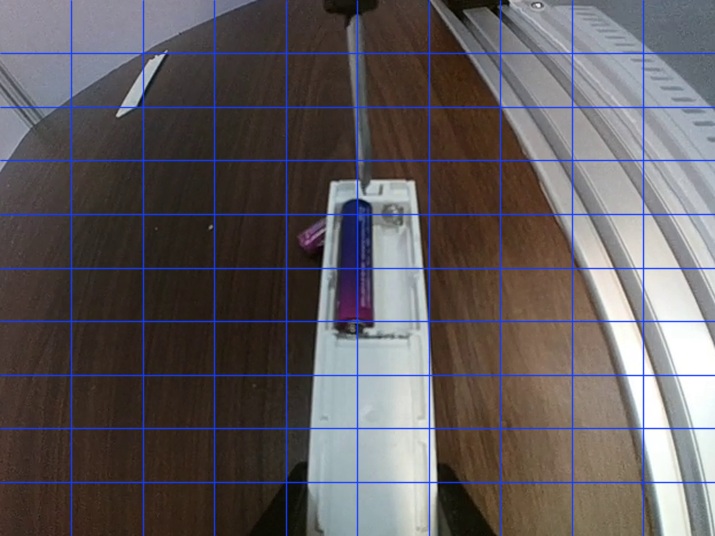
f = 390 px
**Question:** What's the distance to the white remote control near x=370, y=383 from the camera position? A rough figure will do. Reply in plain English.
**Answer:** Looking through the camera, the white remote control near x=370, y=383 is about 88 mm away.

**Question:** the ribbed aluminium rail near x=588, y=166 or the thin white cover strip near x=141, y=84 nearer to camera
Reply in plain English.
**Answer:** In the comparison between the ribbed aluminium rail near x=588, y=166 and the thin white cover strip near x=141, y=84, the closer to the camera is the ribbed aluminium rail.

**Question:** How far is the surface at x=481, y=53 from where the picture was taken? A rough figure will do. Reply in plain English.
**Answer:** The distance between the lens and the surface at x=481, y=53 is 211 mm.

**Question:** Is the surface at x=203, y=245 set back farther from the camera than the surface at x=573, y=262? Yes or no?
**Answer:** yes

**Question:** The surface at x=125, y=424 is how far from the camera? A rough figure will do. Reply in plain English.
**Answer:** Measured from the camera, the surface at x=125, y=424 is 134 mm away.

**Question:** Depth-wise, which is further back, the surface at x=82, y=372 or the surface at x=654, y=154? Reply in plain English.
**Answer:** Between the surface at x=654, y=154 and the surface at x=82, y=372, the one that lies farther from the camera is the surface at x=82, y=372.

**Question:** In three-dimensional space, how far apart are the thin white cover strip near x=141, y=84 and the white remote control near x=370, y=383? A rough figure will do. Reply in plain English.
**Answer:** Between the thin white cover strip near x=141, y=84 and the white remote control near x=370, y=383, the distance is 439 mm.

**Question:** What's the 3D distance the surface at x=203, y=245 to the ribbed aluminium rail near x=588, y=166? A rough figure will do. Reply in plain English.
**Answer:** From the surface at x=203, y=245 to the ribbed aluminium rail near x=588, y=166 it is 180 mm.

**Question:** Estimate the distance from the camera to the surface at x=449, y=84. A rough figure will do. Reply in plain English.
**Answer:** The distance from the camera to the surface at x=449, y=84 comes out to 198 mm.

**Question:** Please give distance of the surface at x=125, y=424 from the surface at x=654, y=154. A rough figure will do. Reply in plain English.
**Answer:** The Euclidean distance from the surface at x=125, y=424 to the surface at x=654, y=154 measures 261 mm.

